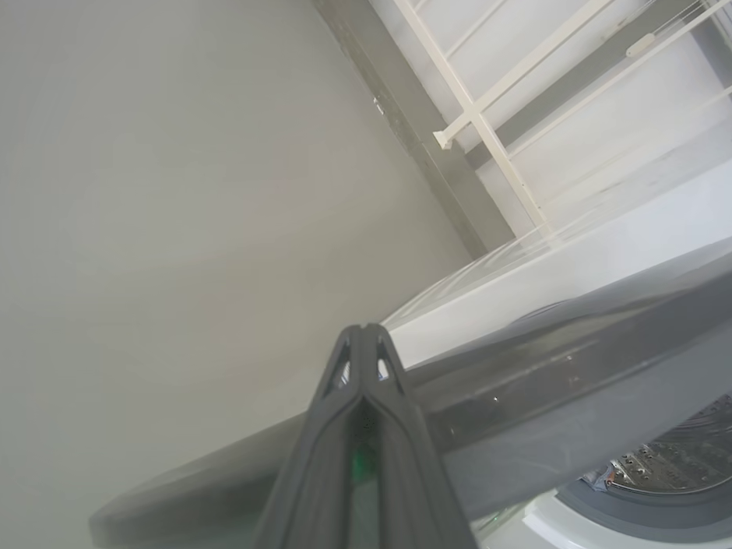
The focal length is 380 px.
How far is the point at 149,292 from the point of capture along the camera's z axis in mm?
658

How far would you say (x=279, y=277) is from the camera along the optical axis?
84.8 centimetres

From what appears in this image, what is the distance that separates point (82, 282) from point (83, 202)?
0.15 meters

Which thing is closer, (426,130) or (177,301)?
(177,301)

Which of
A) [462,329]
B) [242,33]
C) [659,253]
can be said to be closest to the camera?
[659,253]

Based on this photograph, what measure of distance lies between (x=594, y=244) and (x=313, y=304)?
23.61 inches

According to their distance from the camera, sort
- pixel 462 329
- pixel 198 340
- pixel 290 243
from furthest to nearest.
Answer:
pixel 290 243 → pixel 198 340 → pixel 462 329

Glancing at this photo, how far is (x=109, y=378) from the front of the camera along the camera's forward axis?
0.56 meters

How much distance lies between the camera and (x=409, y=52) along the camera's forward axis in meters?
1.29

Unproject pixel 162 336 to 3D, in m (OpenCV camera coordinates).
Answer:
(-0.339, 0.105, 0.638)

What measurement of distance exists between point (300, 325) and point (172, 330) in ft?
0.84

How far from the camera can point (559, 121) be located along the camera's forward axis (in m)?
1.23

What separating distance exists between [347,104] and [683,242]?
1.19 metres

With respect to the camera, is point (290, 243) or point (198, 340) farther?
point (290, 243)

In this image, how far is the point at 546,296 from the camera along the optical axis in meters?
0.45

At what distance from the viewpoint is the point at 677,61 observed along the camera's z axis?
104.3 cm

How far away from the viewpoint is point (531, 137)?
1.29 metres

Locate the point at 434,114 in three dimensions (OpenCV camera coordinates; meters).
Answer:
(0.241, -0.554, 1.328)

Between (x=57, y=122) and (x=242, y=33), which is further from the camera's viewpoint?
(x=242, y=33)

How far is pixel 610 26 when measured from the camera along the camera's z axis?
3.502 feet

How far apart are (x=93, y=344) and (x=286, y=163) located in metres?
0.64

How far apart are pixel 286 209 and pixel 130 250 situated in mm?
377

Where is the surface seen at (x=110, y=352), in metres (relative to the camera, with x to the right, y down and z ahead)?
(-0.388, 0.119, 0.577)
